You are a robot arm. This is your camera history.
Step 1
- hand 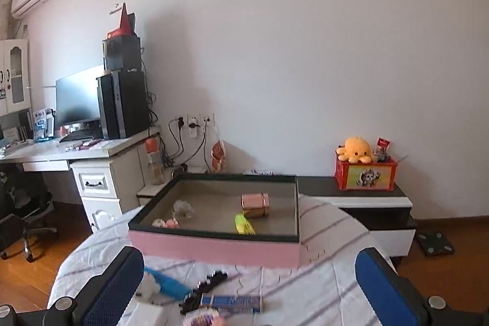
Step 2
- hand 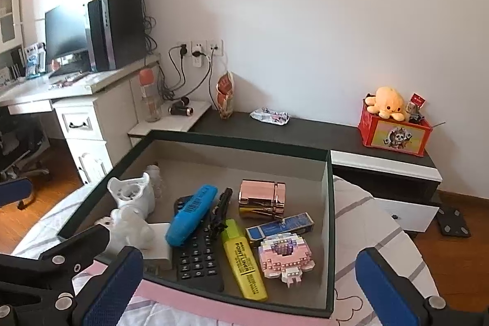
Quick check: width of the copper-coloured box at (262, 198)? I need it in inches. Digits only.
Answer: 2.0
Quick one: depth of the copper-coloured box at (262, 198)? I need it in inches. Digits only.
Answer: 11.1
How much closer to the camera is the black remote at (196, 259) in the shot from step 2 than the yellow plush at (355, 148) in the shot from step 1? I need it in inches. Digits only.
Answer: 39.1
